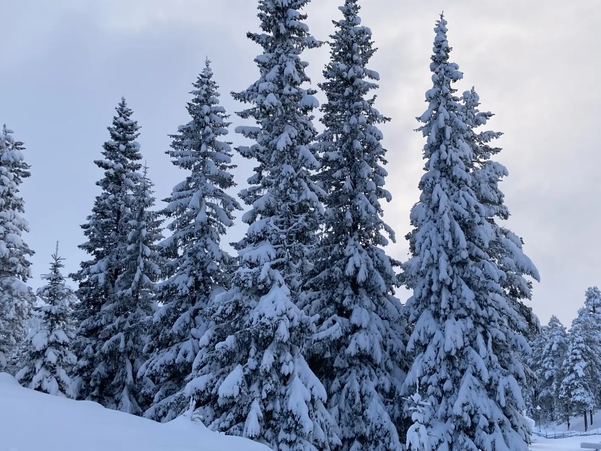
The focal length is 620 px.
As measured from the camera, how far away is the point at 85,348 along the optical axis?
26282 millimetres

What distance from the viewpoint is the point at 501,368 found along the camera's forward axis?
19860 mm

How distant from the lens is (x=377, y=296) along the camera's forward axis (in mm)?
21706

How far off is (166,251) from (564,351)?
57.1 m

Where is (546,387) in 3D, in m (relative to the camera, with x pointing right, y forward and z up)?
(28.72, 70.02, -18.86)

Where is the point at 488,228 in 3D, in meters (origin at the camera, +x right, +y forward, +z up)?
(6.29, 20.32, -0.09)

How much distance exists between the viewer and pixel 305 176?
19686 mm

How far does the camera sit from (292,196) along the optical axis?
19.0 meters

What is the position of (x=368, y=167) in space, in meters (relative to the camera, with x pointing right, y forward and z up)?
(2.42, 21.93, 2.05)

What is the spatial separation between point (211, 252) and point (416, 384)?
884 centimetres

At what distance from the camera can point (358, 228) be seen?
2195cm

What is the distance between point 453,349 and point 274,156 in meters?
8.11

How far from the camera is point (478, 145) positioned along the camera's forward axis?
77.7 feet

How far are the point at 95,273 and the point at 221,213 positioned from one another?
22.8 feet

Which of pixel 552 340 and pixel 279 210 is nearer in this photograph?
pixel 279 210

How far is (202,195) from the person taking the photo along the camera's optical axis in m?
24.0

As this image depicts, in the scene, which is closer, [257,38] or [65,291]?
[257,38]

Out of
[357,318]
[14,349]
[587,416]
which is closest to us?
[357,318]

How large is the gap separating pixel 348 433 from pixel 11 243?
18728 mm

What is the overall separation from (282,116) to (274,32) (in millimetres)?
3192

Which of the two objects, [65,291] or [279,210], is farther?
[65,291]

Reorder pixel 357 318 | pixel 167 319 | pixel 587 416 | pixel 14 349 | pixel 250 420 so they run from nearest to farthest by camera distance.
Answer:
pixel 250 420
pixel 357 318
pixel 167 319
pixel 14 349
pixel 587 416

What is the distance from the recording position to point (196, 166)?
24922mm
